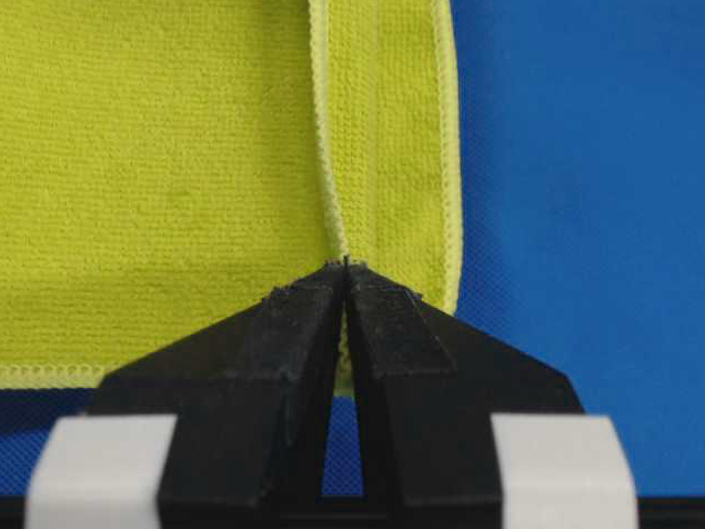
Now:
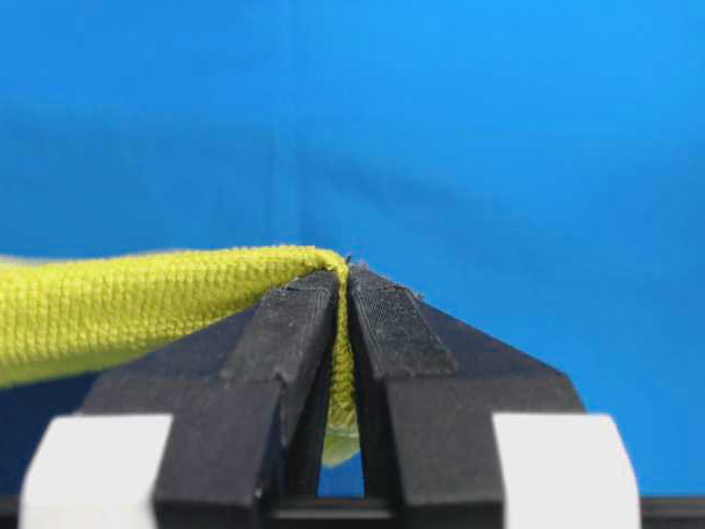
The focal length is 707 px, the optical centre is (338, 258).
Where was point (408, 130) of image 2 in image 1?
out of view
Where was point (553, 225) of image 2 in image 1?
out of view
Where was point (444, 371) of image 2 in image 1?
on the gripper
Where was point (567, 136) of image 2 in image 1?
out of view
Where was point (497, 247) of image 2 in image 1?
out of view
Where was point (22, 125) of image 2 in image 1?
out of view
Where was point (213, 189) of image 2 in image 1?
out of view
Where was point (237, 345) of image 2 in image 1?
on the gripper
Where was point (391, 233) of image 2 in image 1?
out of view
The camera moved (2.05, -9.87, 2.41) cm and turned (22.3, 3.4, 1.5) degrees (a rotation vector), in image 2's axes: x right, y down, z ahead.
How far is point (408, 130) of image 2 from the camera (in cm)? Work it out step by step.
In image 1: out of view, so can't triangulate
Depth: about 31.7 cm
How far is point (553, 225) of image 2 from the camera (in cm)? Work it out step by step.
In image 1: out of view, so can't triangulate
Depth: about 29.9 cm
